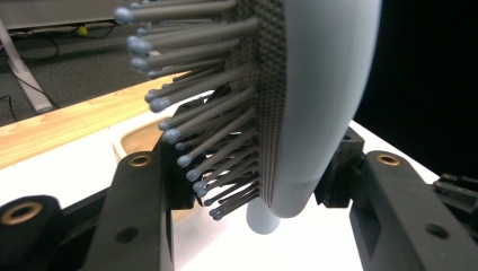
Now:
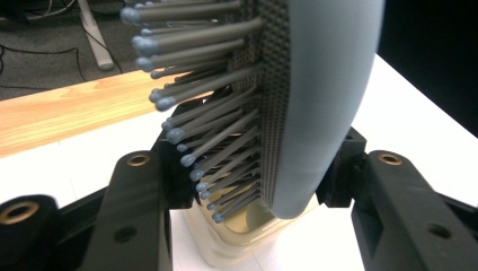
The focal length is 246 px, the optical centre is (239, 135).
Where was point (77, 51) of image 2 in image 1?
[9, 98]
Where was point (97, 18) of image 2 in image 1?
[29, 64]
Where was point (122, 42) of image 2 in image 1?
[60, 85]
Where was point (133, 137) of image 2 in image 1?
[81, 152]
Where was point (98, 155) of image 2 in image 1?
[51, 170]
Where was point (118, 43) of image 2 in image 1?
[56, 86]
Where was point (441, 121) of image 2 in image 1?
hidden
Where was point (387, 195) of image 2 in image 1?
on the gripper
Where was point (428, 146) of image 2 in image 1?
hidden
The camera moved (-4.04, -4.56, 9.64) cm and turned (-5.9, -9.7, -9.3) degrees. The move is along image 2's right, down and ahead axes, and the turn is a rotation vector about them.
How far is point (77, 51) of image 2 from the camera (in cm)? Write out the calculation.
Match in image 1: (9, 98)
Lens distortion: small
Without the rotation = (9, 98) rotated by (5.9, 9.7, 9.3) degrees = (82, 48)
Parallax in x = 82 − 77 = 5 px, too small to triangulate
Estimated depth ≈ 126.0 cm
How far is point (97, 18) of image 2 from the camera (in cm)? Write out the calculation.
Match in image 1: (29, 64)
Lens distortion: small
Without the rotation = (29, 64) rotated by (5.9, 9.7, 9.3) degrees = (100, 18)
Parallax in x = 100 − 97 = 3 px, too small to triangulate
Estimated depth ≈ 144.6 cm
